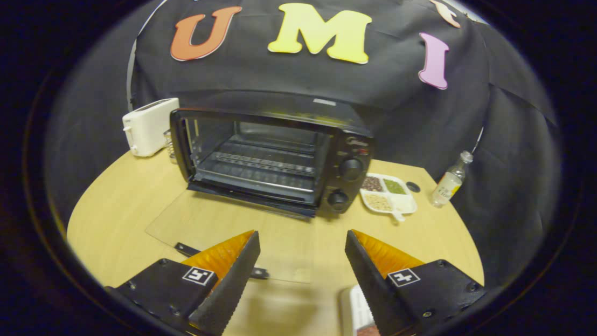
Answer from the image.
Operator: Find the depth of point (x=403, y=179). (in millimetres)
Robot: 476
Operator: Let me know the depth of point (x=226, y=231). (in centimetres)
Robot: 26.5
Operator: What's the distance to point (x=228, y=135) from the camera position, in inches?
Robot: 17.5
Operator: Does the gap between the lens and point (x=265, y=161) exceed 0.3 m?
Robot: Yes.
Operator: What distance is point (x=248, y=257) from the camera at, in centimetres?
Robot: 11.2
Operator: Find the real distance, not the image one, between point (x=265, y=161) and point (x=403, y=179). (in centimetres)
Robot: 42.1
